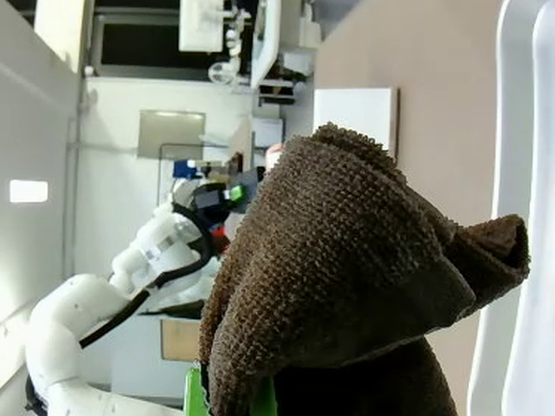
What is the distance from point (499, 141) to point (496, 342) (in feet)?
0.49

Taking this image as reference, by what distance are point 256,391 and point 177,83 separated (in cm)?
540.8

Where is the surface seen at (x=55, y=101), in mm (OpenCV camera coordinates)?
(-2033, -1012, 4704)

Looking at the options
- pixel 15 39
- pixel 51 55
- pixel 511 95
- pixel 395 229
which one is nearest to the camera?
pixel 395 229

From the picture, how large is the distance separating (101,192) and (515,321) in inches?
203.52

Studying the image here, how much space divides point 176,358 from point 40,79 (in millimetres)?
2694

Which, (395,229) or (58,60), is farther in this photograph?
(58,60)

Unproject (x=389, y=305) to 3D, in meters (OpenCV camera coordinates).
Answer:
(0.026, 0.022, 0.122)

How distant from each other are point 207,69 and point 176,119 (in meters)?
0.60

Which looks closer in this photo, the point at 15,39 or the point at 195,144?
the point at 15,39

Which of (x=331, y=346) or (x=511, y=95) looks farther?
(x=511, y=95)

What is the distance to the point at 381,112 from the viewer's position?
0.67m

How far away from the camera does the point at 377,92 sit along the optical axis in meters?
0.67

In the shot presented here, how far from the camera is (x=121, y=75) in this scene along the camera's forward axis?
516.8cm

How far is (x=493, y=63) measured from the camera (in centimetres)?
44.0

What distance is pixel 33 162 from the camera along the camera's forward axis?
419.1 centimetres

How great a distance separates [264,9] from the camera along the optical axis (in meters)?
1.94

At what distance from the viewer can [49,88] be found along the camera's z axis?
4.43 meters

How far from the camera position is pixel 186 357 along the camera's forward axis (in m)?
3.14

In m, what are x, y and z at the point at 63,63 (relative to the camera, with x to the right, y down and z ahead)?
(-1.968, -1.383, 4.699)

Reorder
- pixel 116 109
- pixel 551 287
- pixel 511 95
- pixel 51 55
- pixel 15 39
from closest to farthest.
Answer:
pixel 551 287
pixel 511 95
pixel 15 39
pixel 51 55
pixel 116 109

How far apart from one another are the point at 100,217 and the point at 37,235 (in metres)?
0.87

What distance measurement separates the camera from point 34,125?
4.18m
